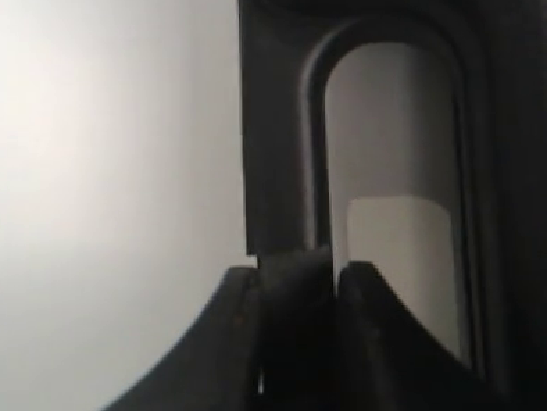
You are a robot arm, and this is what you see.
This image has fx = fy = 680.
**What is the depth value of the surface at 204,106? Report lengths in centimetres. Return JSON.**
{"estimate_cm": 17.2}

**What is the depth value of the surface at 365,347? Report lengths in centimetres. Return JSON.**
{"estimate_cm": 8.9}

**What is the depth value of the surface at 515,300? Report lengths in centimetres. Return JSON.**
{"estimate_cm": 10.4}

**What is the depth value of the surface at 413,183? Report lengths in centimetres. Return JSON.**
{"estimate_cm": 16.0}

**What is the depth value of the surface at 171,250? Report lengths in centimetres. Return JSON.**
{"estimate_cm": 17.5}

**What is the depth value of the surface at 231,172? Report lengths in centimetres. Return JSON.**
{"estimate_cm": 17.1}

